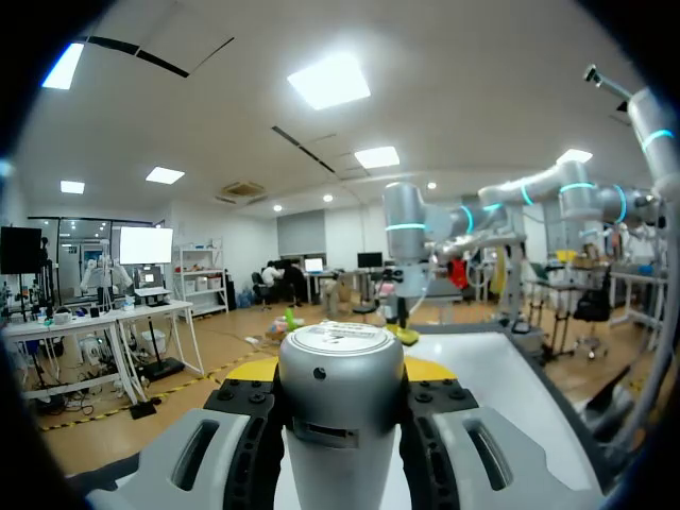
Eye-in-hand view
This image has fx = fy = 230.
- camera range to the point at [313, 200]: 5.0 meters
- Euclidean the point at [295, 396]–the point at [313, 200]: 5.2 meters
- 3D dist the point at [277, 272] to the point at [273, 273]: 0.1 meters
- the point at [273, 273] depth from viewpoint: 5.4 meters
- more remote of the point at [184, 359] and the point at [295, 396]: the point at [184, 359]
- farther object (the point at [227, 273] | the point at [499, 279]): the point at [227, 273]
